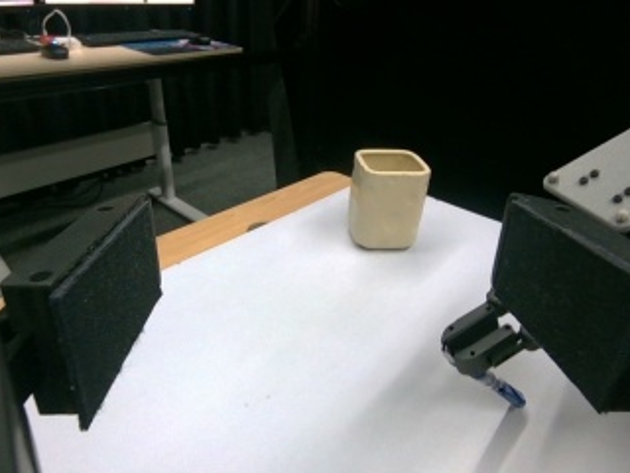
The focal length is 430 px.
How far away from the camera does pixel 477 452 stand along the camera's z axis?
32.3cm

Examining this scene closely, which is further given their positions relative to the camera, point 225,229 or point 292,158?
point 292,158

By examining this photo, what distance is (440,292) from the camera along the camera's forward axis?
486mm

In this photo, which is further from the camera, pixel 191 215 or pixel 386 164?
pixel 191 215

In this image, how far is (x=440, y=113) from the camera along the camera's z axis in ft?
4.191

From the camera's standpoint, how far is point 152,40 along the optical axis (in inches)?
60.15

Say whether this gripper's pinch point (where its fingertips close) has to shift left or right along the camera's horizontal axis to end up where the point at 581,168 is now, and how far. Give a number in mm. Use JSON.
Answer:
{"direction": "right", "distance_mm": 149}

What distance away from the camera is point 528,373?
1.285 ft

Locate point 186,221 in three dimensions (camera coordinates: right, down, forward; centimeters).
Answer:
(-58.2, -6.6, 190.3)

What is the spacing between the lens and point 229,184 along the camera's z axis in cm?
228.3

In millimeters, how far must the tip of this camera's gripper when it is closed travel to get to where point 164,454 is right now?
280

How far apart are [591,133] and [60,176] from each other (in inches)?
69.92

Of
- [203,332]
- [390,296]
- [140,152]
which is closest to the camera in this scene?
[203,332]

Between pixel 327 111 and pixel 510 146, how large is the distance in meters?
0.745

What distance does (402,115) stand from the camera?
1.396 meters

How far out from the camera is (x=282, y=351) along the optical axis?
39.9 cm

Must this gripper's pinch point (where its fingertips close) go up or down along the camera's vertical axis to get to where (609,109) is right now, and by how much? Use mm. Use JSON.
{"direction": "up", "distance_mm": 268}

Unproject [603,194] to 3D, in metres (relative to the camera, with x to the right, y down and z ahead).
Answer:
(0.153, -0.022, 0.232)

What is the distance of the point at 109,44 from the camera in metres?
1.409

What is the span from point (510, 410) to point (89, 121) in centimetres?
222.6

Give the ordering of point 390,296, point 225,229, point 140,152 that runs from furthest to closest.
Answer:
point 140,152, point 225,229, point 390,296

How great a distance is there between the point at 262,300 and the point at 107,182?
2065mm

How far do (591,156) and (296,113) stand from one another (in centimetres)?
151.1

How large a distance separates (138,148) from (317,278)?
1.640 meters

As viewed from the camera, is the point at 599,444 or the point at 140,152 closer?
the point at 599,444

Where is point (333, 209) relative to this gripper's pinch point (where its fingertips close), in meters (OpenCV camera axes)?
(0.027, -0.036, 0.543)

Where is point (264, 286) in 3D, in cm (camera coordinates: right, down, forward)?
(-5.7, 5.7, 48.0)
